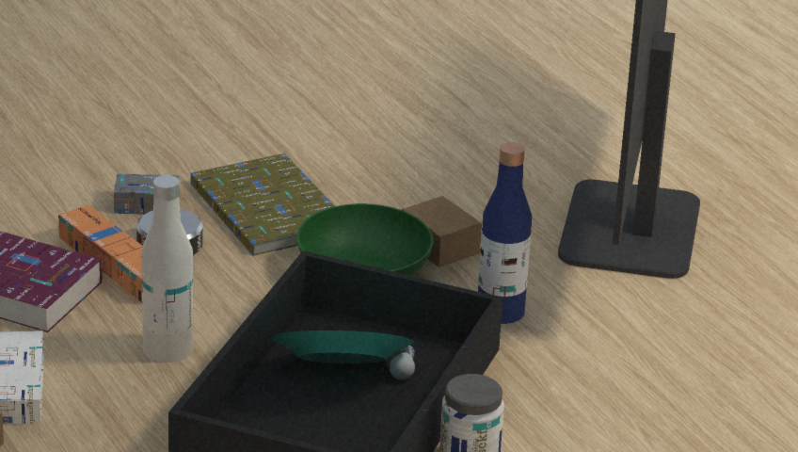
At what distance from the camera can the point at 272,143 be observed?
3382 mm

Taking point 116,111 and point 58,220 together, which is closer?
point 58,220

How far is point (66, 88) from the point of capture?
3502mm

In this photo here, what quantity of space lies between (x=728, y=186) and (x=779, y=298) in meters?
0.29

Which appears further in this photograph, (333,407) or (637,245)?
(637,245)

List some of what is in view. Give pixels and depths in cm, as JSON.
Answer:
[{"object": "plate", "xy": [342, 346], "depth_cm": 279.4}, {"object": "bulb", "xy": [403, 363], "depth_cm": 286.7}]

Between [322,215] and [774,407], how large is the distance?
63.8cm

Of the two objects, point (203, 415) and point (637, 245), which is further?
point (637, 245)

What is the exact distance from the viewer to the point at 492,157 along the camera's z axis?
337.1 cm

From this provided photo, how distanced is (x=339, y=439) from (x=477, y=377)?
18.1cm

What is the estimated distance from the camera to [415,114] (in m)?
3.47

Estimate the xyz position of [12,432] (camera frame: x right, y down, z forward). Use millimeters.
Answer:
(-439, 235, 2768)

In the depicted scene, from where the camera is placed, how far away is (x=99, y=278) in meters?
3.05

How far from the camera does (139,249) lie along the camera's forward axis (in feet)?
10.03

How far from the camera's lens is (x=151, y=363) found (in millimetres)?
2901

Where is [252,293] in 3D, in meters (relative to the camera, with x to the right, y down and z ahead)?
(-0.183, 0.084, 3.044)

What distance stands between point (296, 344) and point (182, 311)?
154mm

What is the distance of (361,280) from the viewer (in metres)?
2.97
